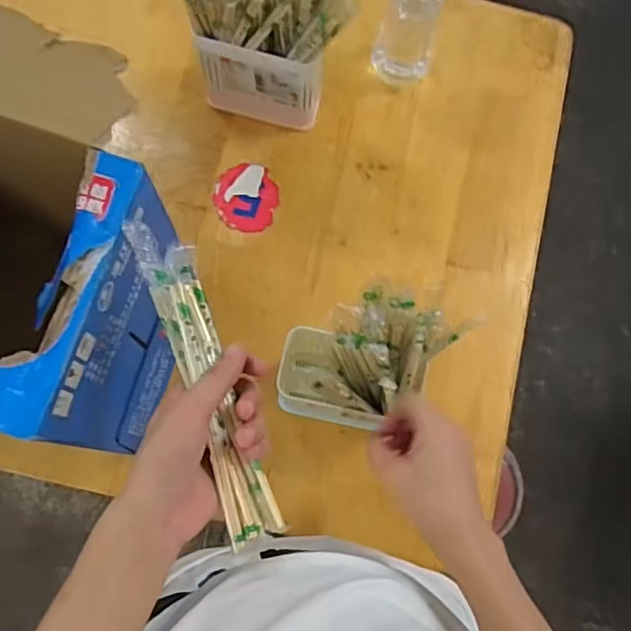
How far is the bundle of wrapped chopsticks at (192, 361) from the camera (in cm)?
43.2
